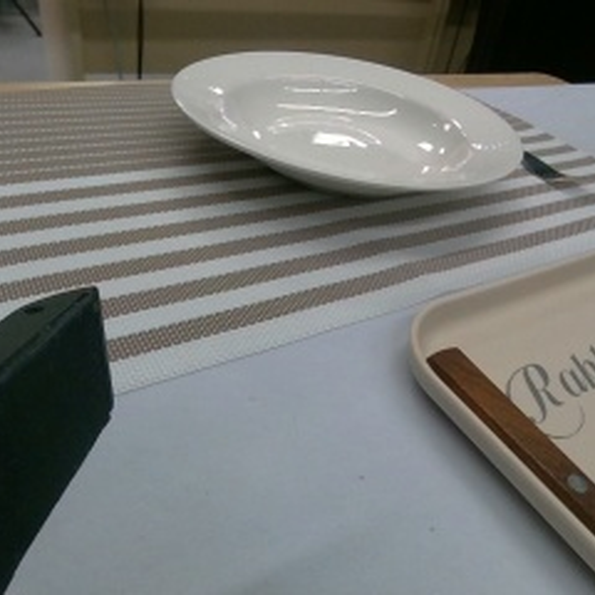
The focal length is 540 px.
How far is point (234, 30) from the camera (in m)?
1.552
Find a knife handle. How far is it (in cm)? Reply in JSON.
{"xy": [482, 397], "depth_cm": 18.2}
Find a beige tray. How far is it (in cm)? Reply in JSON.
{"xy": [549, 328], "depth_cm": 23.7}
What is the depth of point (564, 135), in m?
0.474
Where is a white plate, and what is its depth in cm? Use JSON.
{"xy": [348, 122], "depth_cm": 38.2}
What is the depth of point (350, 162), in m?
0.340
